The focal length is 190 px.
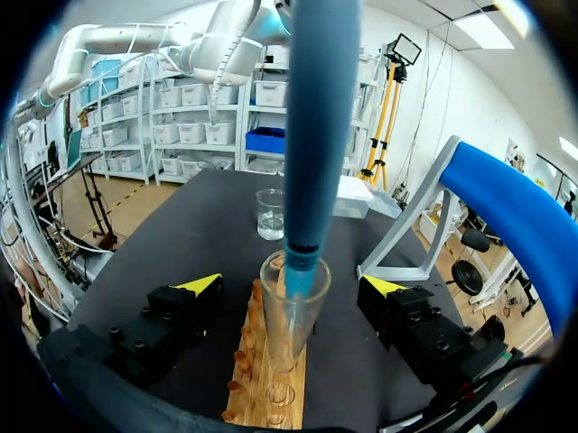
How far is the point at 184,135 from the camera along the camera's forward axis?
1686 mm

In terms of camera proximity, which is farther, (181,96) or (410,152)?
(410,152)

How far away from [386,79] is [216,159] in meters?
1.996

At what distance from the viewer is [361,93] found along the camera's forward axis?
167.2 centimetres

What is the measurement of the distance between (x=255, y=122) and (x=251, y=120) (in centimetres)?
14.0

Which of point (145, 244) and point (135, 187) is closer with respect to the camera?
point (145, 244)

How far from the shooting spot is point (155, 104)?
5.438 ft

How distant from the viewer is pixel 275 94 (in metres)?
1.404

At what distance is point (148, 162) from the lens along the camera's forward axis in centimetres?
193.5

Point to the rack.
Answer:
[263,389]

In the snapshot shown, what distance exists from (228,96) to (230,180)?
142.3 centimetres

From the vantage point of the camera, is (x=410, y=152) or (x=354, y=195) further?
(x=410, y=152)

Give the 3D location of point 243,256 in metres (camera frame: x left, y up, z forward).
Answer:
(0.088, -0.081, 0.326)

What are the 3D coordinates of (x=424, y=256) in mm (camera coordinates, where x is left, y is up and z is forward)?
(-321, -111, 373)

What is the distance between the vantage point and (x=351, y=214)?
0.475 m

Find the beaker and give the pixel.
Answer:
(269,214)

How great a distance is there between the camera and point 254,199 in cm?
49.9

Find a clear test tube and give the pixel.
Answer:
(291,316)

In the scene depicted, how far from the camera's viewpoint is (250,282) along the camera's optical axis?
0.922 feet

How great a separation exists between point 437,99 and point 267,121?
2.292m
